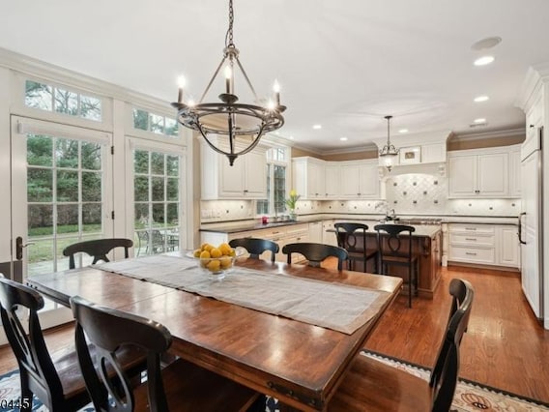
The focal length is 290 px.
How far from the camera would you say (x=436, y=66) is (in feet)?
9.41

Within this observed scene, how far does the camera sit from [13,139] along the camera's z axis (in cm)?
277

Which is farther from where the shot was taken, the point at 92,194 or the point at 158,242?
the point at 158,242

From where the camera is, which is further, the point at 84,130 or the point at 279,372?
the point at 84,130

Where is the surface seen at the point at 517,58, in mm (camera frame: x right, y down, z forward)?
(2315, -1402, 2672)

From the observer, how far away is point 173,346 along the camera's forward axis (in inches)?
45.6

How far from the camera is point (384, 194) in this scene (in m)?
6.67

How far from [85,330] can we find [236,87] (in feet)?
9.78

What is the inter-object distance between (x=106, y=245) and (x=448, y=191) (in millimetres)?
6048

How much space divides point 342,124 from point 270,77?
2295 millimetres

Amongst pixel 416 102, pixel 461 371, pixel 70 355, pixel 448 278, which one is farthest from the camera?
pixel 448 278

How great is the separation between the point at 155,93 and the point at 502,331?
15.2 feet

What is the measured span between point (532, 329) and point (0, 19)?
211 inches

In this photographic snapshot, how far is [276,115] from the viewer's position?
1.75 meters

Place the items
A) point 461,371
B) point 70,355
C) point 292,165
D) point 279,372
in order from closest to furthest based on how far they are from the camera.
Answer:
point 279,372 → point 70,355 → point 461,371 → point 292,165

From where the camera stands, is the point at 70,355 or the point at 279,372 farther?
the point at 70,355

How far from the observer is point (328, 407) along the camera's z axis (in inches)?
46.0

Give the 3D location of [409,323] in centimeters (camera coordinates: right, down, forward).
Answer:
(146, 127, 308)

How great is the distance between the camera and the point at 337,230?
4.04m

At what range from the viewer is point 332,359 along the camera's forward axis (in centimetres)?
96

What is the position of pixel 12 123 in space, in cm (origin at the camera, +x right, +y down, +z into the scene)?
(-240, -76, 276)

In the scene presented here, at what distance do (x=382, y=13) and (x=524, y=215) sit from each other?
128 inches

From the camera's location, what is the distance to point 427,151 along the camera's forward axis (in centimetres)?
579
